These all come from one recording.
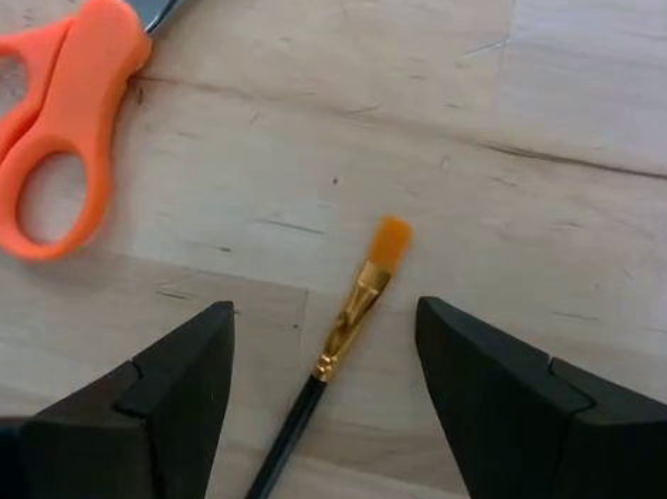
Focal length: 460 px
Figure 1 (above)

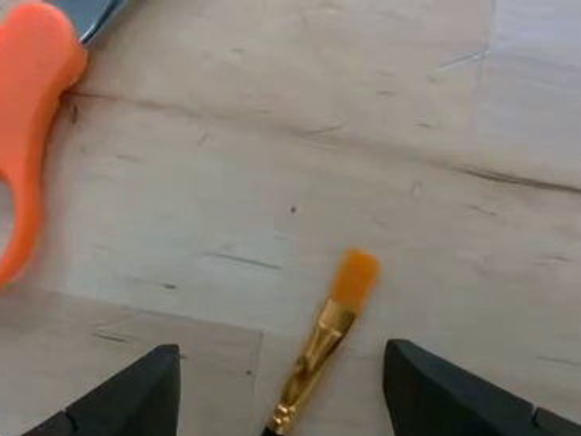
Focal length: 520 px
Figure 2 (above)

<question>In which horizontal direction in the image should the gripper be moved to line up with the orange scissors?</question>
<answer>Left</answer>
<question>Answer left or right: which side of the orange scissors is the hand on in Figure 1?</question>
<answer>Right</answer>
